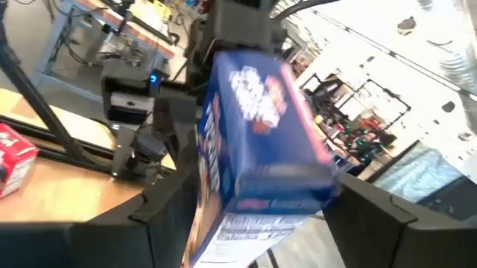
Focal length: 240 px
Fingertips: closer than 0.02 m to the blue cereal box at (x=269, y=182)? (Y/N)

N

